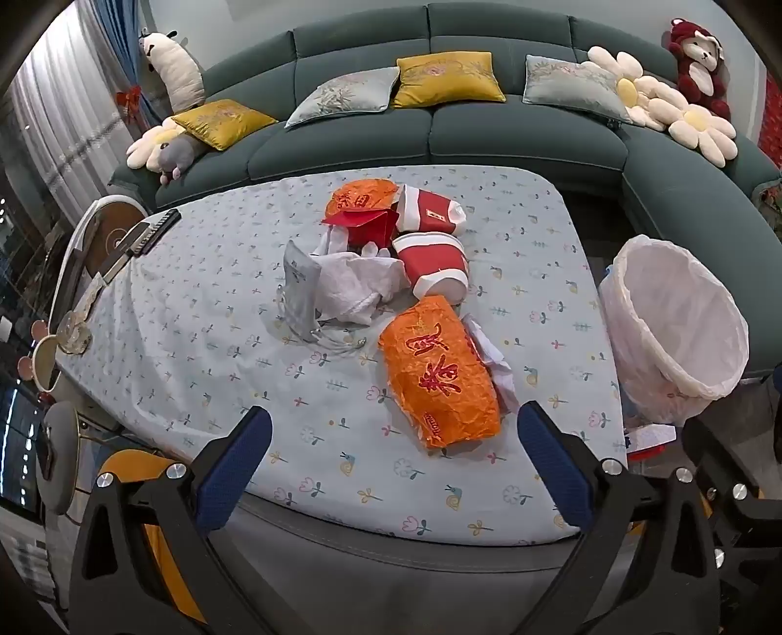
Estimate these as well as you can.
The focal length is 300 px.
Give your best guess for how wide the orange bag at pixel [438, 380] is. Answer: roughly 8.1 centimeters
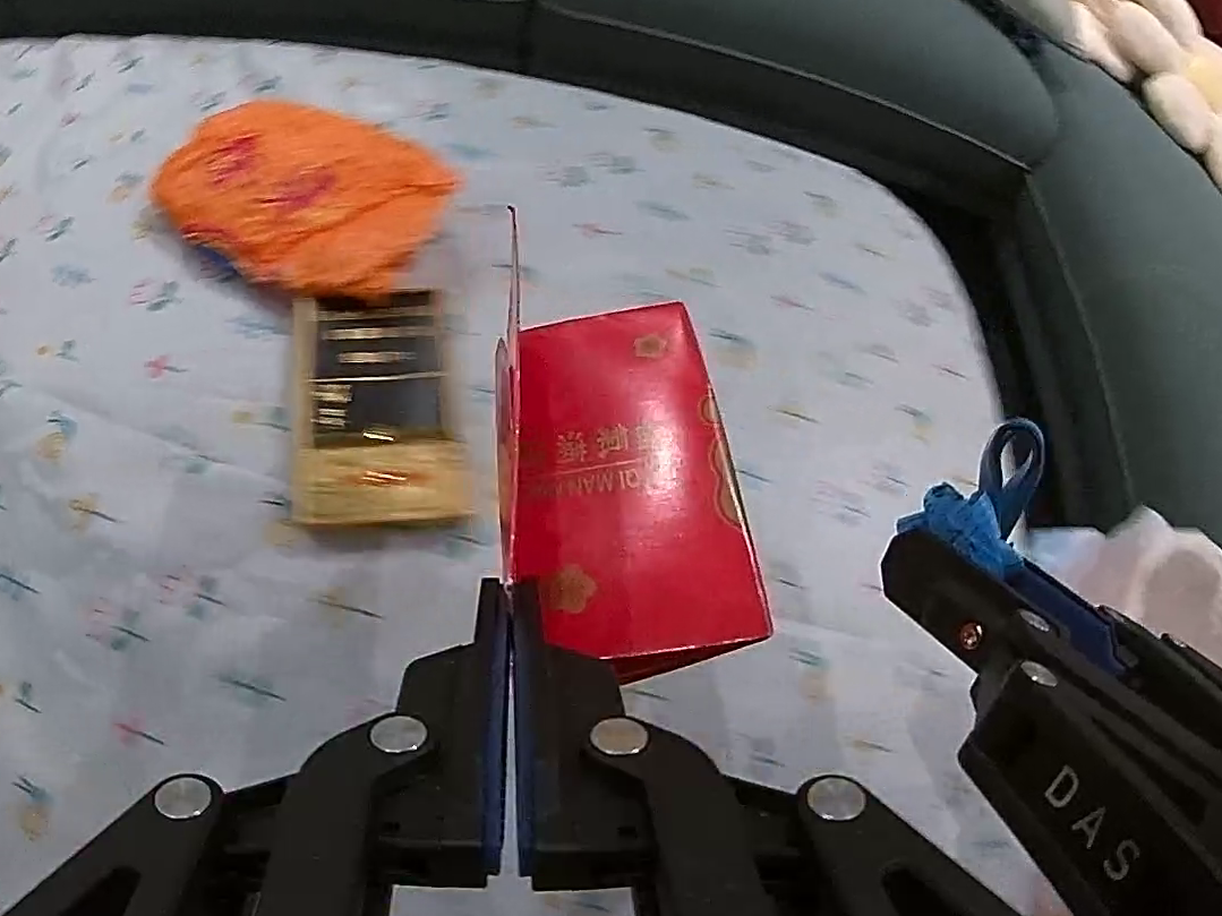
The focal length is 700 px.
Give your best guess for how wide the red carton is. Answer: roughly 5.1 centimeters
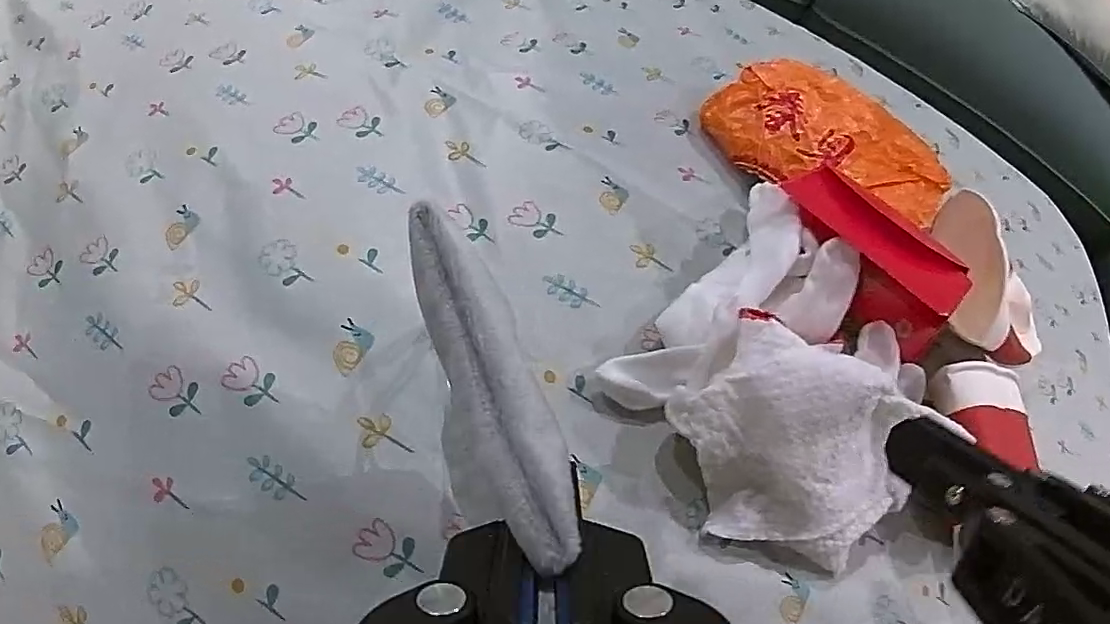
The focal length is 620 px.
Give your best guess for how wide the grey cloth at pixel [519, 443] is. Answer: roughly 1.4 centimeters
